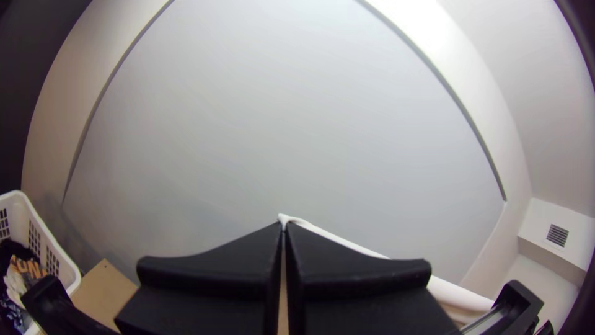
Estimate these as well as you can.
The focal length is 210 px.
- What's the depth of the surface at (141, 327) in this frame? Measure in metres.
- 0.026 m.
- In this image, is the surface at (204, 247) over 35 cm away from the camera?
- Yes.
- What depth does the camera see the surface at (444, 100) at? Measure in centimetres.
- 60.5 cm.
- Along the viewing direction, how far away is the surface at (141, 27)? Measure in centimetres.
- 53.9 cm.
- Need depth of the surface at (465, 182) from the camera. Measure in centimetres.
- 63.8 cm.
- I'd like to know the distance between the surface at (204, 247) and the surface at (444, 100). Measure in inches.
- 39.5 in.
